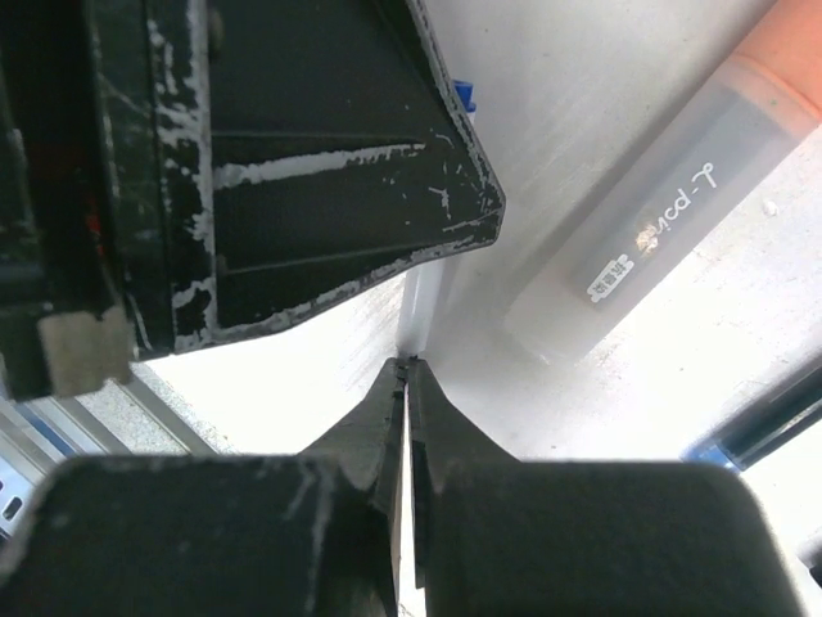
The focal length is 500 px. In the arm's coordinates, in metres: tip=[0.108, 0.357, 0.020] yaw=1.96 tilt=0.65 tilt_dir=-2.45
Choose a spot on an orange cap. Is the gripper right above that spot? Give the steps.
Orange cap: at (784, 48)
Where the gripper would land: (410, 367)
Offset right in the image ≈ 0.080 m
Offset up in the image ≈ 0.082 m
Image right, in the arm's axes = (cos(yaw), sin(yaw)) = (cos(1.96), sin(1.96)) = (-0.379, 0.925)
Image up, in the arm's axes = (-sin(yaw), cos(yaw)) = (-0.925, -0.379)
Move = offset right × image right + offset up × image up = 0.080 × (-0.379, 0.925) + 0.082 × (-0.925, -0.379) = (-0.106, 0.043) m
Goal = tip + move = (0.108, 0.357) + (-0.106, 0.043) = (0.002, 0.400) m
Length of the move = √((-0.106)² + 0.043²) = 0.114 m
Lined up (within 0.02 m)? 0.114 ≥ 0.02, so no
